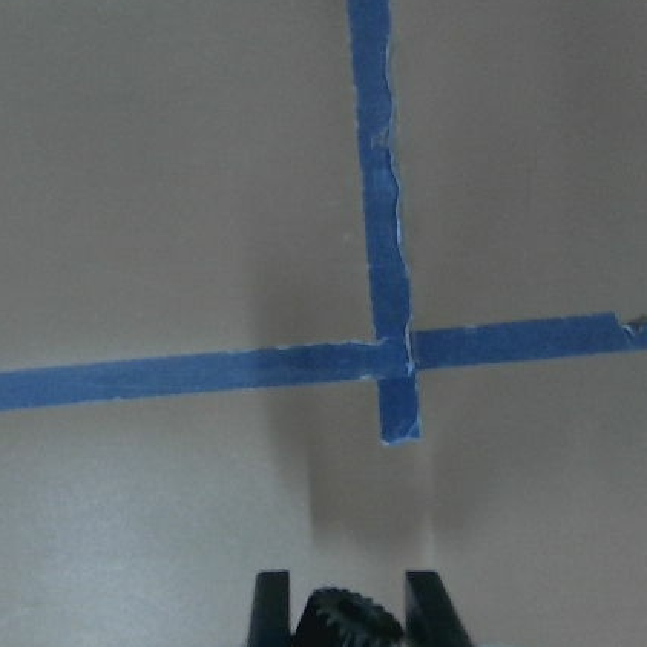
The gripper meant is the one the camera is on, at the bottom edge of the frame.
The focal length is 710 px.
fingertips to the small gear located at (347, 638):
1.7 centimetres
